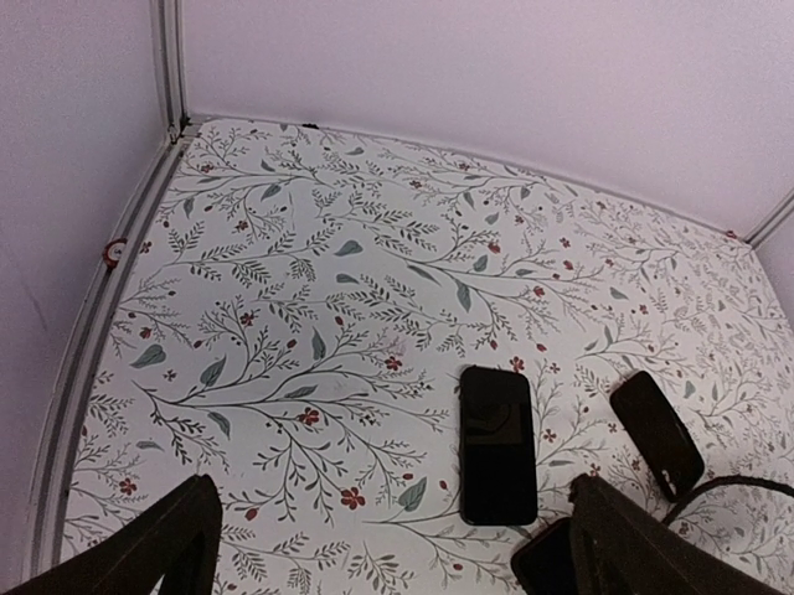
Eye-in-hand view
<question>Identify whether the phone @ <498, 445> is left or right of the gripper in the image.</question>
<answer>right</answer>
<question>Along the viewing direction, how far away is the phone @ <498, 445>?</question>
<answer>34.6 centimetres</answer>
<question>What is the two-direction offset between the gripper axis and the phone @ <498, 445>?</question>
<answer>right: 9.1 centimetres, then down: 18.3 centimetres</answer>
